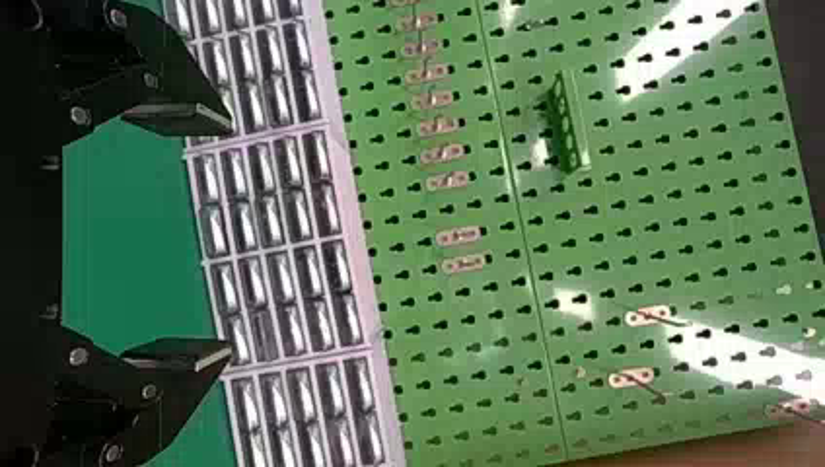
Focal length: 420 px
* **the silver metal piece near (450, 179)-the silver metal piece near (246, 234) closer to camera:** the silver metal piece near (246, 234)
